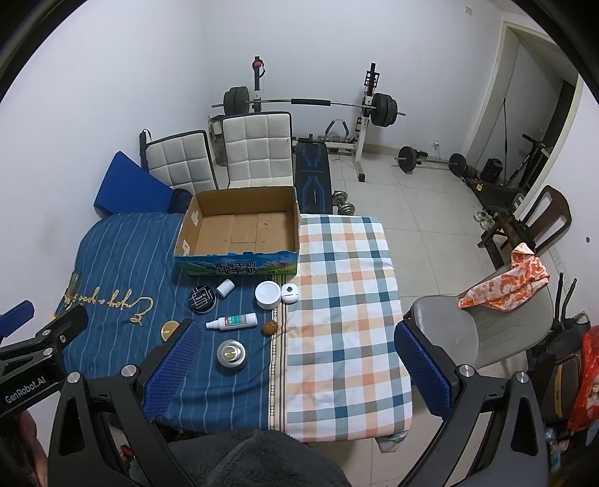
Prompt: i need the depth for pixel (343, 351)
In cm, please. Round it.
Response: It's roughly 53 centimeters from the lens.

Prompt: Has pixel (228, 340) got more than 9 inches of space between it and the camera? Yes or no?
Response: Yes.

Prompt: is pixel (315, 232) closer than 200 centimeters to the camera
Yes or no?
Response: Yes.

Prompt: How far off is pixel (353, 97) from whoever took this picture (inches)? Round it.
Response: The depth is 73 inches.

